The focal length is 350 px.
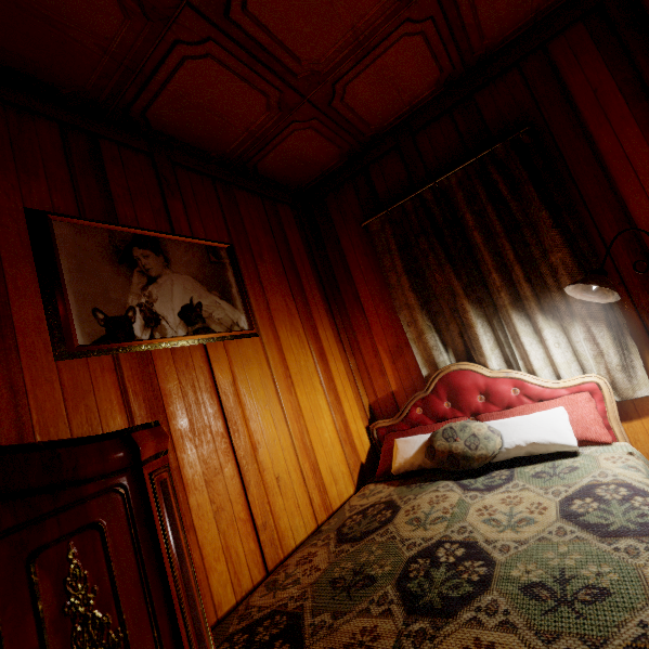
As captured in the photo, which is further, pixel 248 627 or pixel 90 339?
pixel 90 339

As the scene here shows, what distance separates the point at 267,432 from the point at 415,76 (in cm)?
242

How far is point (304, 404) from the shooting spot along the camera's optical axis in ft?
7.60

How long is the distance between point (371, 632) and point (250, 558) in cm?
81

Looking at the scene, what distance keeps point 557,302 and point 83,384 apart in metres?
2.51

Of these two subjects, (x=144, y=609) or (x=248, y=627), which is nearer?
(x=144, y=609)

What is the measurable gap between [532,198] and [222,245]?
6.32 ft

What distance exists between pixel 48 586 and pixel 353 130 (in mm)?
2794

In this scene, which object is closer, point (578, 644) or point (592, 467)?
point (578, 644)

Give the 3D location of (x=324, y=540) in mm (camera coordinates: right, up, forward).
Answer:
(2, -1083, 1760)

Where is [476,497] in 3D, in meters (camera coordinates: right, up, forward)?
(0.71, -0.81, 1.63)

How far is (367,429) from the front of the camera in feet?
9.18

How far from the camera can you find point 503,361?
2.26m

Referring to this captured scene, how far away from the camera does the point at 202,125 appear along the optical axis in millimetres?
2075

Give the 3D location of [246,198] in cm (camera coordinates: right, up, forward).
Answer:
(-58, 94, 259)

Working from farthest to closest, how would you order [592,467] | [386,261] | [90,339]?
[386,261] → [592,467] → [90,339]

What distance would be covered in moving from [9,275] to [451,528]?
1.98m

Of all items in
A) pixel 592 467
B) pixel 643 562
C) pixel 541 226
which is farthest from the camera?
pixel 541 226

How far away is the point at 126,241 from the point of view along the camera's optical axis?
5.57 ft

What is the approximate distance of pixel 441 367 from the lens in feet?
8.22

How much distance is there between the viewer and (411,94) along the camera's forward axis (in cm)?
237

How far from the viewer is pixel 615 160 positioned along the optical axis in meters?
1.96

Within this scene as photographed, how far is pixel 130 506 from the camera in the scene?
2.94 ft
